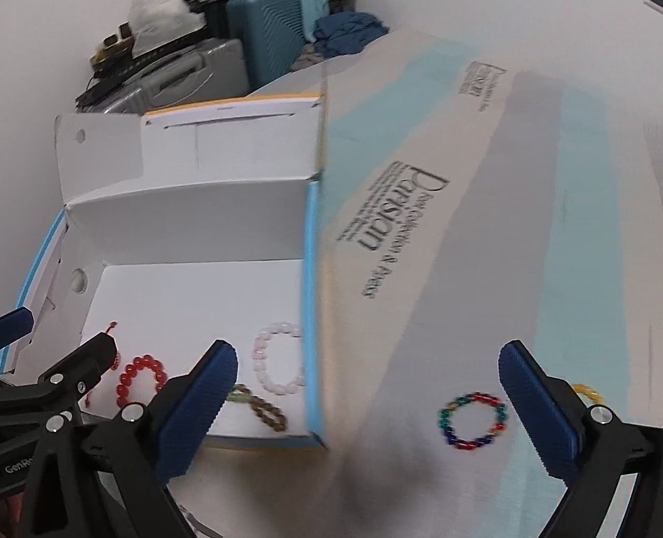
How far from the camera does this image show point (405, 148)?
538 millimetres

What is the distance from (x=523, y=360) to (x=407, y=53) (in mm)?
980

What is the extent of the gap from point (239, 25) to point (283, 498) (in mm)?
991

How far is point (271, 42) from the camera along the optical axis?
75.0 cm

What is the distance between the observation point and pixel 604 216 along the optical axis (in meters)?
0.418

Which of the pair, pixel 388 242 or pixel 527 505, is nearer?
pixel 527 505

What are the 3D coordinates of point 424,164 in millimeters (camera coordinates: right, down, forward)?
(152, -174, 508)

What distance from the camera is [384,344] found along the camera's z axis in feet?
1.051

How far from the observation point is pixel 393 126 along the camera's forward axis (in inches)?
23.02

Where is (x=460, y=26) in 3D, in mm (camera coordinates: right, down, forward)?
(390, -786, 774)

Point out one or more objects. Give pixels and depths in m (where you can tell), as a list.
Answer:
- multicolored bracelet [472,419]
- table [548,255]: 0.377 m

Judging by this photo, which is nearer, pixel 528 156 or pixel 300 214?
pixel 300 214

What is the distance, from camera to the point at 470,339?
316 mm

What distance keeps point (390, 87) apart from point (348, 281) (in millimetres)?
571

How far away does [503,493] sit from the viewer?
0.706ft

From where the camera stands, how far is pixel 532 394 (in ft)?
0.253

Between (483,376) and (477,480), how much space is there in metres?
0.107

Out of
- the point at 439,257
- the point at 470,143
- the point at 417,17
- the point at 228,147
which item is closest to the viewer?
the point at 439,257
